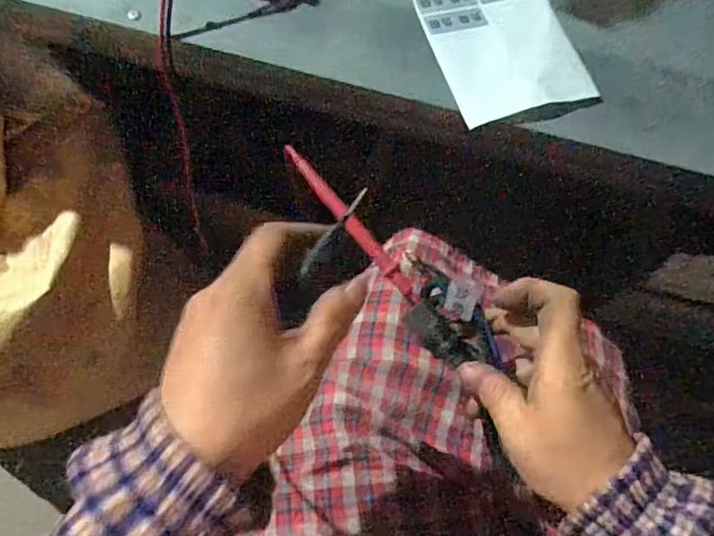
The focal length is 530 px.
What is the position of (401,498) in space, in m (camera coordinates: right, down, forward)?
(0.032, 0.164, 0.380)

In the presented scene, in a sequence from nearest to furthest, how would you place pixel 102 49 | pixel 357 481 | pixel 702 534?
pixel 702 534 → pixel 357 481 → pixel 102 49

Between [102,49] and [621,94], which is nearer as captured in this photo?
[621,94]

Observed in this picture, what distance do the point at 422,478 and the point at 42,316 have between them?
1.555 ft

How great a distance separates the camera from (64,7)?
42.8 centimetres

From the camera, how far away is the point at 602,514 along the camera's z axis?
268mm

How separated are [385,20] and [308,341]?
0.982 ft

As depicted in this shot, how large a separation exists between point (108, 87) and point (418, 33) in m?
0.388

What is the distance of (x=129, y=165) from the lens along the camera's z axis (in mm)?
651

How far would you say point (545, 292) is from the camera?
30.1 cm

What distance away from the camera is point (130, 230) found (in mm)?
663

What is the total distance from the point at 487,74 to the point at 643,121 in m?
0.121

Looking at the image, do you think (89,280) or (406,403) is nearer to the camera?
(406,403)

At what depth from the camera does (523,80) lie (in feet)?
1.317

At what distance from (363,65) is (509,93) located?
4.52 inches

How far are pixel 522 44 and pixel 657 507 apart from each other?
1.088ft

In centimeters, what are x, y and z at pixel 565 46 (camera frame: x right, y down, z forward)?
(16.3, -17.3, 41.6)

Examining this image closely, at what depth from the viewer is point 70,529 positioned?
0.213 m

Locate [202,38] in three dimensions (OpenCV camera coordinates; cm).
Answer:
(-12.0, -17.9, 41.5)

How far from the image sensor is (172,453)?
0.703 feet

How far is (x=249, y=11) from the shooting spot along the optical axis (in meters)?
0.429

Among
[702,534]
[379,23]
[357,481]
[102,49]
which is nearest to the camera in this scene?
[702,534]
